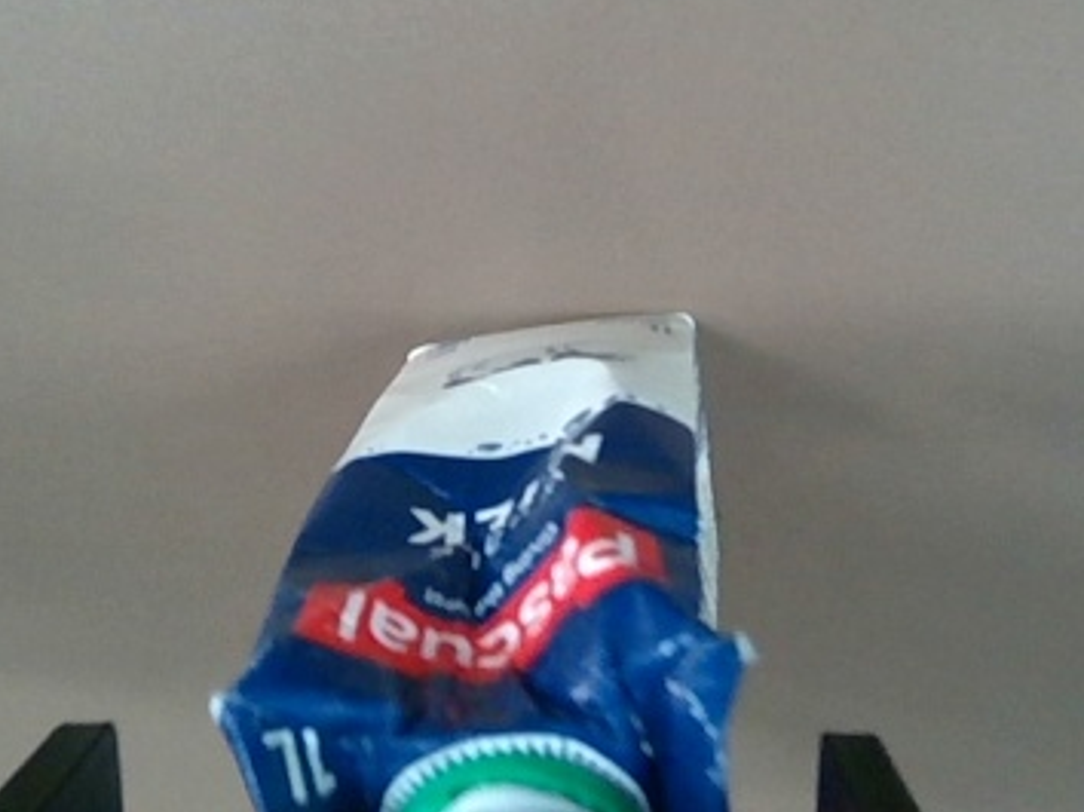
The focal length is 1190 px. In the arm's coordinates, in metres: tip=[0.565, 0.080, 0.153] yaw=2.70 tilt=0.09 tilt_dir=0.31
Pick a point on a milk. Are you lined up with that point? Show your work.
Milk: at (506, 632)
Where the gripper would land: (481, 761)
Gap right in the image ≈ 0.005 m
Gap up in the image ≈ 0.026 m
Image right, in the arm's axes = (cos(yaw), sin(yaw)) = (cos(2.70), sin(2.70)) = (-0.904, 0.427)
Image up, in the arm's axes = (-sin(yaw), cos(yaw)) = (-0.427, -0.904)
Move = gap right × image right + gap up × image up = 0.005 × (-0.904, 0.427) + 0.026 × (-0.427, -0.904) = (-0.016, -0.021) m
Target = tip + move = (0.565, 0.080) + (-0.016, -0.021) = (0.549, 0.059) m
Length of the move = √((-0.016)² + (-0.021)²) = 0.026 m
Lined up (within 0.02 m)? 0.026 ≥ 0.02, so no
